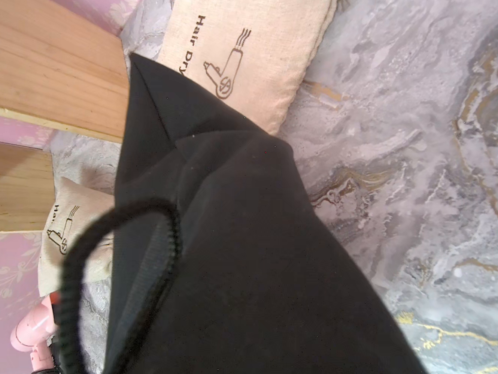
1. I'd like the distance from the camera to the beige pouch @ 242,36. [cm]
approximately 27.5cm
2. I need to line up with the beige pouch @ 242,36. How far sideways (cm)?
0.7cm left
